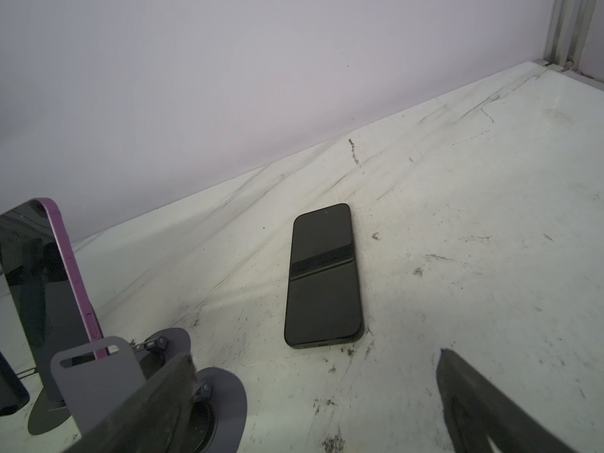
The arm's lateral step to align the jaws with the purple phone at column 47, row 275 is 0.195 m left.
To line the gripper up with the grey stand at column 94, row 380, it should move 0.126 m left and 0.060 m down.
The distance from the fingertips to the flat phone at column 322, row 278 is 0.155 m.
